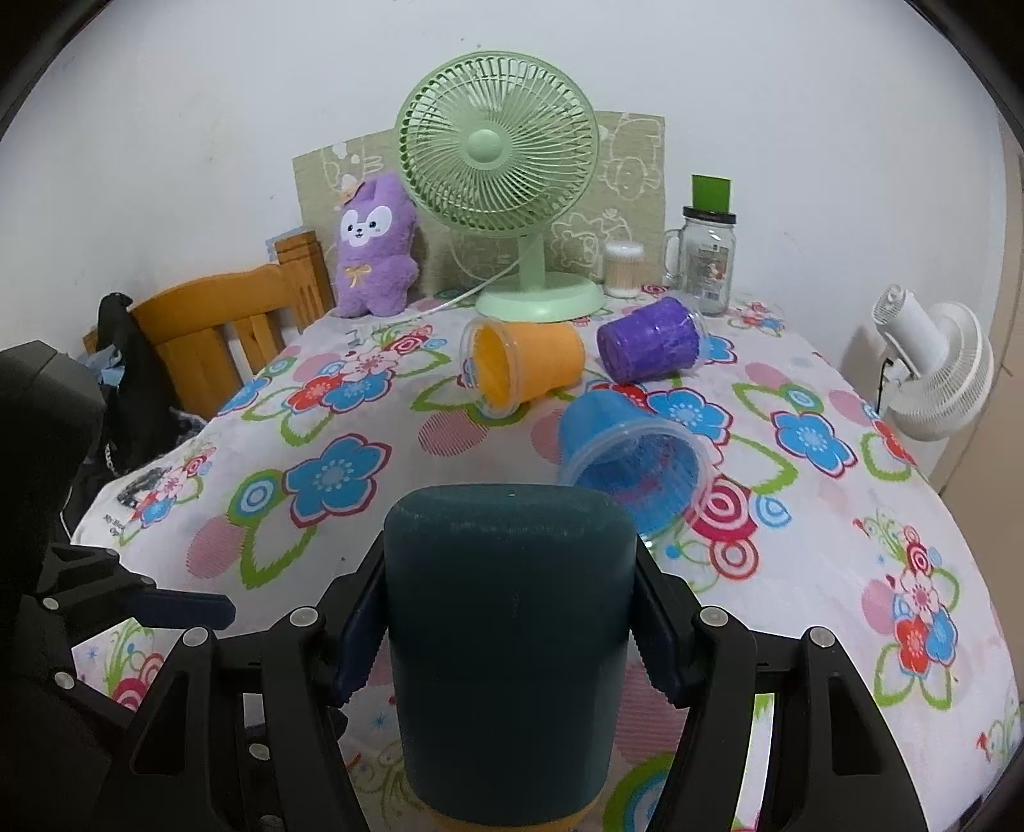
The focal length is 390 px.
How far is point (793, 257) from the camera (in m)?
0.50
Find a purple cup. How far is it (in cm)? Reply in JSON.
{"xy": [659, 339], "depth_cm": 29.7}
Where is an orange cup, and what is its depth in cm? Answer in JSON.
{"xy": [552, 347], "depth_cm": 28.8}
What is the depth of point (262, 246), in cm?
56.5
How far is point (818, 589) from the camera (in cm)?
15.3
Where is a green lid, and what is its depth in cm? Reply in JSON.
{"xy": [709, 189], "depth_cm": 36.7}
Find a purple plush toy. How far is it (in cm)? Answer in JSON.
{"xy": [375, 276], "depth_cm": 50.0}
